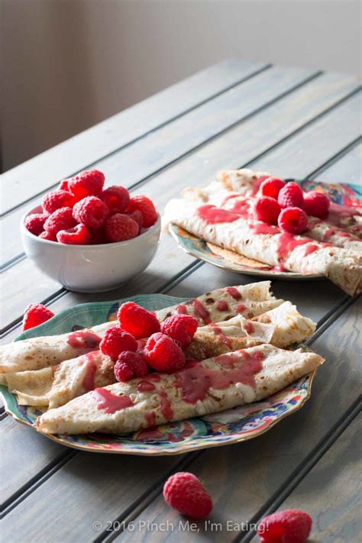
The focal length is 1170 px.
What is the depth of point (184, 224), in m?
0.908
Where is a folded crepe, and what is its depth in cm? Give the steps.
Position in the image: (181, 392)
Opposite edges: (37, 426), (321, 357)
Apparent size = √((321 − 37)² + (426 − 357)²) = 292 px
Actual size ≈ 17.4 cm
Distance from the camera = focal length × actual size ÷ apparent size = 1170 × 17.4 ÷ 292 = 69.7 cm
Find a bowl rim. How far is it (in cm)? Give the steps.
Position in the image: (87, 247)
Opposite edges: (21, 231), (156, 230)
Apparent size = √((156 − 21)² + (231 − 230)²) = 135 px
Actual size ≈ 9.6 cm
Distance from the camera = focal length × actual size ÷ apparent size = 1170 × 9.6 ÷ 135 = 83.2 cm
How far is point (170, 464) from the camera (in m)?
0.678
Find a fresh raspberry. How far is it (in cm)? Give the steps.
Position in the image: (187, 495)
Opposite edges: (168, 478), (208, 513)
Apparent size = √((208 − 168)² + (513 − 478)²) = 53 px
Actual size ≈ 2.9 cm
Distance from the camera = focal length × actual size ÷ apparent size = 1170 × 2.9 ÷ 53 = 64.0 cm
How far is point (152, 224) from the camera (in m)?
0.846
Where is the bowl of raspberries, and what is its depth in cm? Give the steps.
Position in the image: (91, 234)
Opposite edges: (22, 234), (159, 232)
Apparent size = √((159 − 22)² + (234 − 232)²) = 137 px
Actual size ≈ 9.6 cm
Distance from the camera = focal length × actual size ÷ apparent size = 1170 × 9.6 ÷ 137 = 82.0 cm
